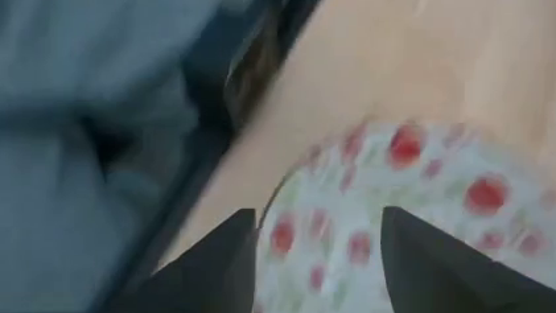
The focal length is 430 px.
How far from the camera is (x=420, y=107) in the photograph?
0.233 metres

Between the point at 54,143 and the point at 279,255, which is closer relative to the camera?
the point at 279,255

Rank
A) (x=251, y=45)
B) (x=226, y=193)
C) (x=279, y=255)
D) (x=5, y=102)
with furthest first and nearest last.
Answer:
(x=5, y=102) → (x=226, y=193) → (x=251, y=45) → (x=279, y=255)

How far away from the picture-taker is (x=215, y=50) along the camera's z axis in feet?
0.613

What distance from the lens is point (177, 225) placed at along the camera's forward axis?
210 mm

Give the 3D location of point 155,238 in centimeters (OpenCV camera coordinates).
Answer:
(-5.9, 3.9, 20.7)

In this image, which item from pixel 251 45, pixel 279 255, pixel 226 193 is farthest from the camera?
pixel 226 193

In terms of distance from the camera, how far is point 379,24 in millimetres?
258

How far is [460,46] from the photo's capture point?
0.818 ft

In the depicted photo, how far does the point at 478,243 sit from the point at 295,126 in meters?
0.108

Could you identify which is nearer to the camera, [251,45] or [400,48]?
[251,45]

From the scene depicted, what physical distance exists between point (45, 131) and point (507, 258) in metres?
0.236

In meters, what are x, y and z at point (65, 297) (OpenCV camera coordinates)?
(-0.098, 0.065, 0.199)

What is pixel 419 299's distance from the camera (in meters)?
0.085

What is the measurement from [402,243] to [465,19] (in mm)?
213

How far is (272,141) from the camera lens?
0.228 m

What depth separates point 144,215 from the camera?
21.3cm

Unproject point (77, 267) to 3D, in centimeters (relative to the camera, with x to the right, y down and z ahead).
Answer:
(-9.5, 5.2, 20.4)

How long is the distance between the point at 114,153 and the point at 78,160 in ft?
0.062

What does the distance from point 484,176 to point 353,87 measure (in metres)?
0.095

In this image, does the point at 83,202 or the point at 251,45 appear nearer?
the point at 251,45

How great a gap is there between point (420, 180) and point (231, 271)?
119mm

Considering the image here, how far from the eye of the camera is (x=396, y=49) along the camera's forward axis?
0.250 m
